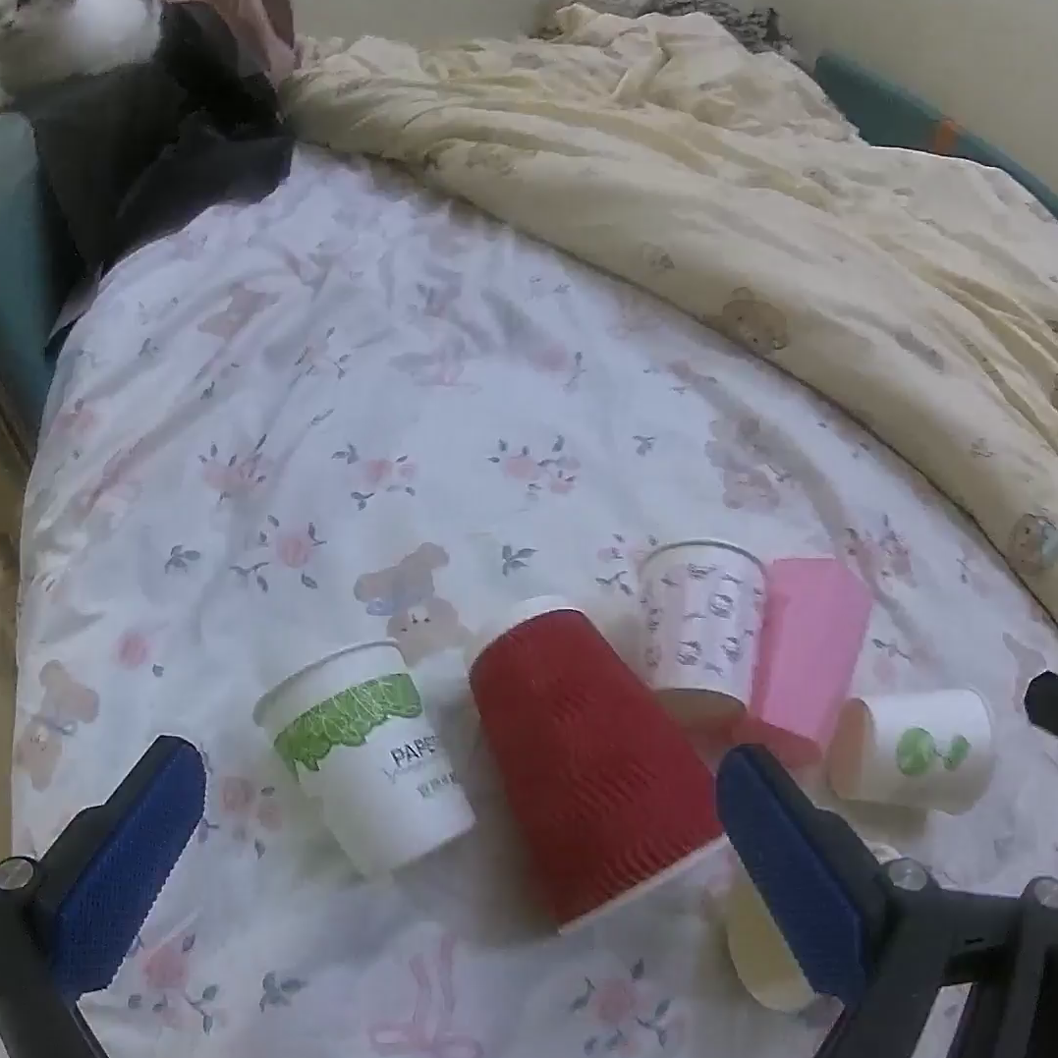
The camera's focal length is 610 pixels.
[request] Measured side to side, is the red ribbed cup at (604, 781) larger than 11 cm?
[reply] Nope
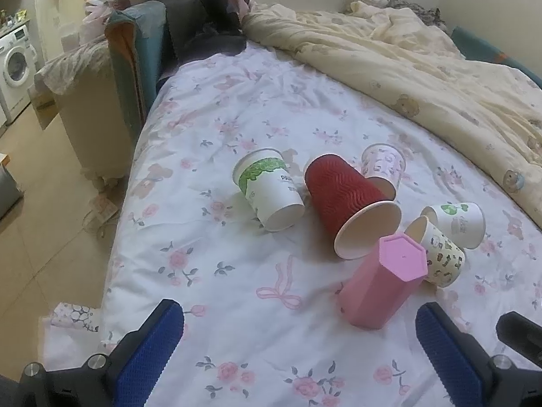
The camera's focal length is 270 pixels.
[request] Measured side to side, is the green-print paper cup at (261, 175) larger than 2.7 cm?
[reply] Yep
